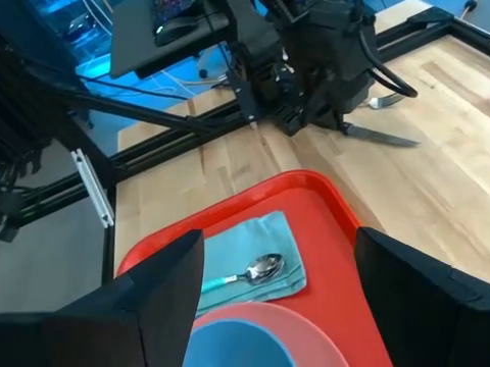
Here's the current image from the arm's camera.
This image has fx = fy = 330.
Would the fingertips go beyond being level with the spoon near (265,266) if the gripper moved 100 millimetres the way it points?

no

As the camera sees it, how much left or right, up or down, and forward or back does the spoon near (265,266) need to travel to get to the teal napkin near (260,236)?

left by 6 millimetres; up by 36 millimetres; forward by 34 millimetres

